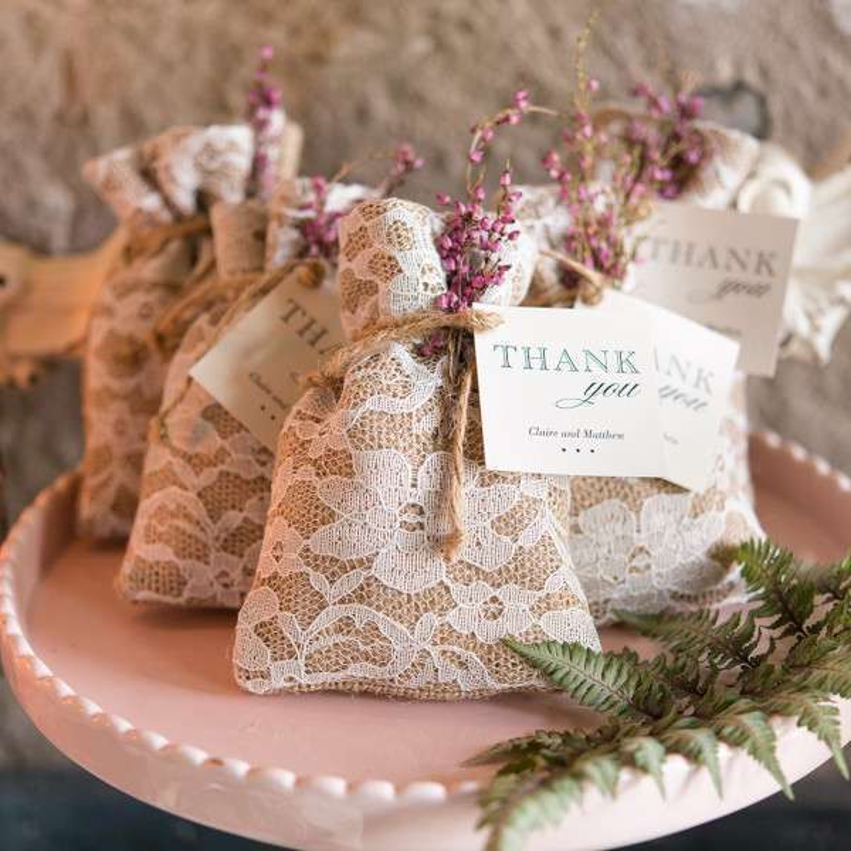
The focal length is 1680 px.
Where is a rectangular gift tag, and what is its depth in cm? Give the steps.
Pixel: (687, 387)
Opposite edges: (668, 311), (708, 484)
Apparent size = √((708 - 668)² + (484 - 311)²) = 178 px
True size ≈ 4.9 cm
Distance from the camera = focal length · true size / apparent size = 1680 · 4.9 / 178 = 46.2 cm
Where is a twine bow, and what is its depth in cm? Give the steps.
Pixel: (454, 383)
Opposite edges: (406, 318), (454, 559)
Apparent size = √((454 - 406)² + (559 - 318)²) = 246 px
True size ≈ 6.3 cm
Distance from the camera = focal length · true size / apparent size = 1680 · 6.3 / 246 = 43.0 cm
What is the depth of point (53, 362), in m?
0.62
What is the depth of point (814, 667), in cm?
40.8
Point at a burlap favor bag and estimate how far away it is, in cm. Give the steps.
Pixel: (658, 514)
Opposite edges: (658, 607), (701, 122)
Apparent size = √((701 - 658)² + (607 - 122)²) = 487 px
True size ≈ 13.5 cm
Distance from the camera = focal length · true size / apparent size = 1680 · 13.5 / 487 = 46.6 cm
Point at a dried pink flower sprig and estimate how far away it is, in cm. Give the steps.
Pixel: (627, 179)
Opposite edges: (570, 290), (655, 94)
Apparent size = √((655 - 570)² + (290 - 94)²) = 214 px
True size ≈ 6.1 cm
Distance from the camera = focal length · true size / apparent size = 1680 · 6.1 / 214 = 47.9 cm
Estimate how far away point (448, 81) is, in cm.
57.9
